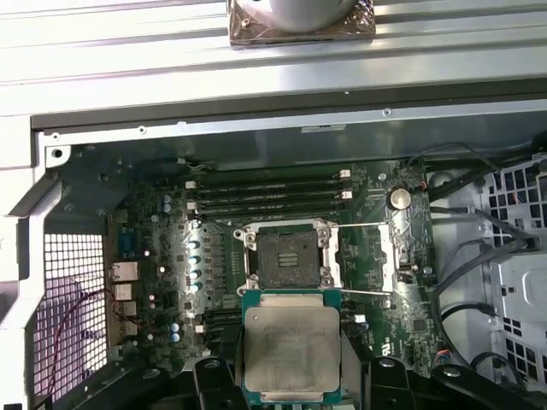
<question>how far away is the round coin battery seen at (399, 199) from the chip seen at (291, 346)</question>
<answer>22.1 cm</answer>
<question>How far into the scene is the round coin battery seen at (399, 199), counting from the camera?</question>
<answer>32.8 cm</answer>
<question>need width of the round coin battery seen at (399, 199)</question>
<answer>2.4 cm</answer>
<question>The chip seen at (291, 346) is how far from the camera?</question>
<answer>15.4 cm</answer>
